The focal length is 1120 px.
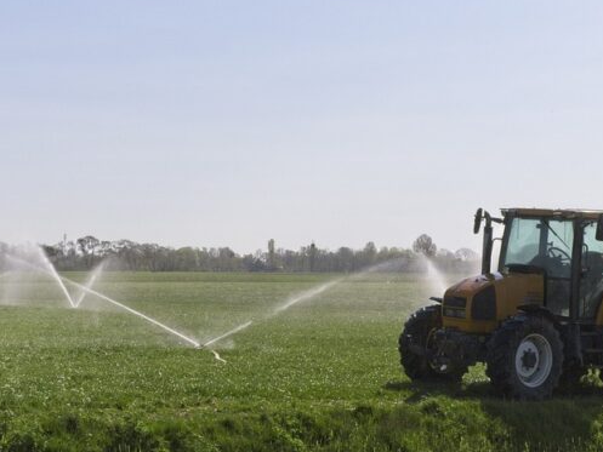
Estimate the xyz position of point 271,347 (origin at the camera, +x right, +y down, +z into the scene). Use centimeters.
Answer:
(-75, 298, 2759)

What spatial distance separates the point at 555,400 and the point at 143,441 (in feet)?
21.8

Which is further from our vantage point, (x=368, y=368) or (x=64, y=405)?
(x=368, y=368)

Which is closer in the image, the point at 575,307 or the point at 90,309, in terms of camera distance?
the point at 575,307

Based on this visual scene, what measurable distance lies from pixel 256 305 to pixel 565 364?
36787mm

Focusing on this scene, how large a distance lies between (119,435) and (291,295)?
185 feet

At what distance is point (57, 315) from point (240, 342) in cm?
1393

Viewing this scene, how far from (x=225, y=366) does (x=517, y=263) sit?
6469 millimetres

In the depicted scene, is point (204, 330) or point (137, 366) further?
point (204, 330)

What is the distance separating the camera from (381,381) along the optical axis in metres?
19.9

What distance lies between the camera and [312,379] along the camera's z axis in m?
19.8

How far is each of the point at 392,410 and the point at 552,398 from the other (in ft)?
10.0

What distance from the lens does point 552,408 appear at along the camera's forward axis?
1698cm

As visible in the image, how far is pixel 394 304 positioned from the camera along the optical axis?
57037 mm

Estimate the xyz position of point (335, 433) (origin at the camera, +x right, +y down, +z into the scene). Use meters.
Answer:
(0.47, 2.86, 15.54)

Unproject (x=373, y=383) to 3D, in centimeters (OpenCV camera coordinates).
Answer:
(123, 271, 1943)

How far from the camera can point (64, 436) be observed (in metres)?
14.3

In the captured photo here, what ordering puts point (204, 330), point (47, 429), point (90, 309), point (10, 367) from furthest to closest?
point (90, 309) → point (204, 330) → point (10, 367) → point (47, 429)

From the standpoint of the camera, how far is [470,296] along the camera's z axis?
17.6 meters

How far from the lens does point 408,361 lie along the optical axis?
1941cm

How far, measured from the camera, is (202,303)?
185 ft

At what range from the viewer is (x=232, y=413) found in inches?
623

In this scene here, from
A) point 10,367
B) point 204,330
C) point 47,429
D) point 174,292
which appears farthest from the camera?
point 174,292
